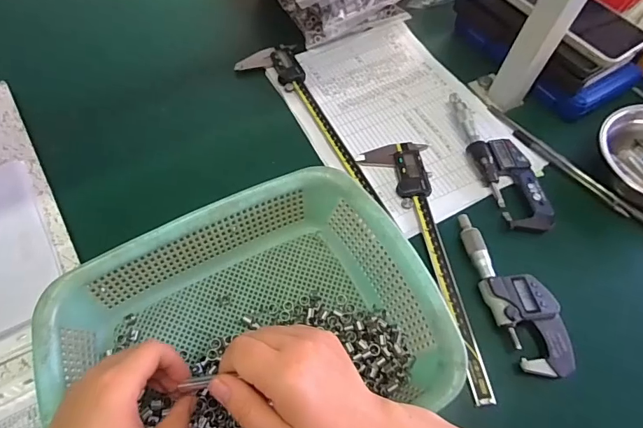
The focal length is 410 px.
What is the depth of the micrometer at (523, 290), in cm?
39.9
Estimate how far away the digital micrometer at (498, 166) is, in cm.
47.3
